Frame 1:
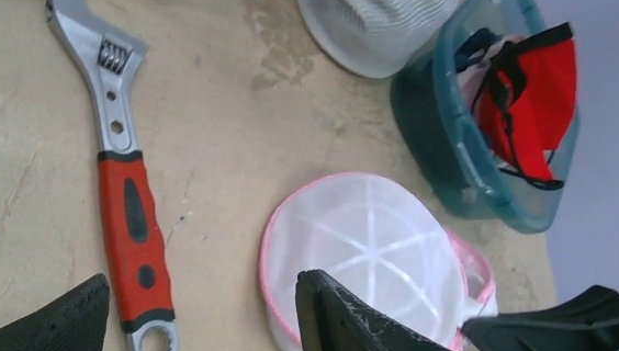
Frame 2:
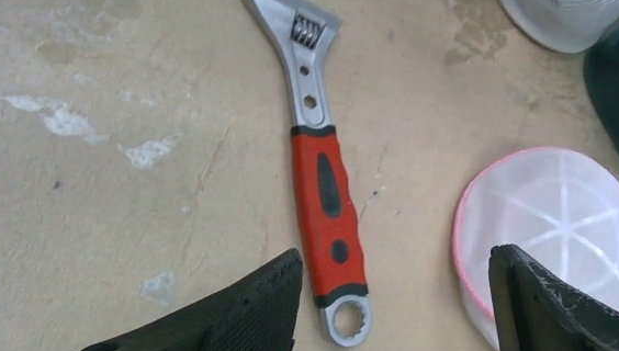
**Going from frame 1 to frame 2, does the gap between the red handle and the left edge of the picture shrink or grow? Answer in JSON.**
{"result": "grow"}

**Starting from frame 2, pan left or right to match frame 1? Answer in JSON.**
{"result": "right"}

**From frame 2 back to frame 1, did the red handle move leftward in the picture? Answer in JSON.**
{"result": "yes"}

